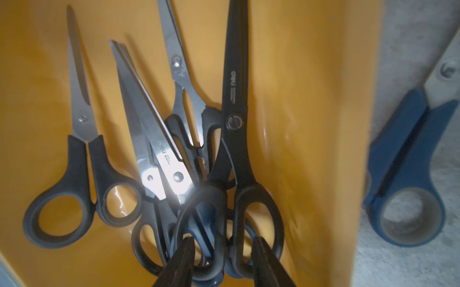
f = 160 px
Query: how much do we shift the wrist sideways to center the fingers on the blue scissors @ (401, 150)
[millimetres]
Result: right 103
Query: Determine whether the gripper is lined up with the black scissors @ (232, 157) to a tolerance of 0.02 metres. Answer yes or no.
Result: no
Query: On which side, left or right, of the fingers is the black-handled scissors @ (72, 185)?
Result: left
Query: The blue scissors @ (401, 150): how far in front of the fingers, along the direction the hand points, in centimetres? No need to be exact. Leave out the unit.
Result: 2
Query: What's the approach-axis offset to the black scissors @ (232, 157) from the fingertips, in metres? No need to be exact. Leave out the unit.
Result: 0.03
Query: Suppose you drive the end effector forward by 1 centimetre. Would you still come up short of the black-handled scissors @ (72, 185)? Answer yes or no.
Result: yes
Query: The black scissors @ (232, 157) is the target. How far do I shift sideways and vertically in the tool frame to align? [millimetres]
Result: right 4 / up 35
